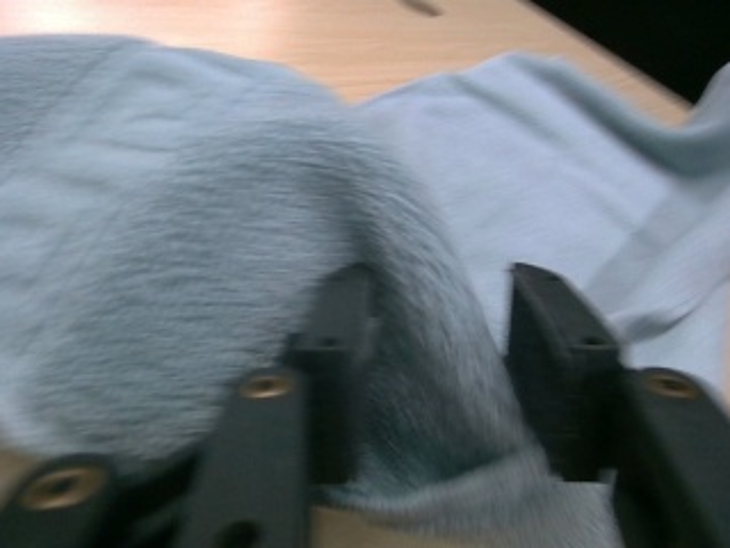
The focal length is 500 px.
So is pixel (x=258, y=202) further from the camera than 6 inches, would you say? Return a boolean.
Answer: False
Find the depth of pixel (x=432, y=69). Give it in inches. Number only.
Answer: 18
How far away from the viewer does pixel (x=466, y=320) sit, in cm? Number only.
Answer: 10
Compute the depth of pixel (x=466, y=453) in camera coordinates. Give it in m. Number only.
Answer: 0.10
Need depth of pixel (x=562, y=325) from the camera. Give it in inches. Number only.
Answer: 3
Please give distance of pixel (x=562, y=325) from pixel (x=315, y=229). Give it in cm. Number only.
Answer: 6
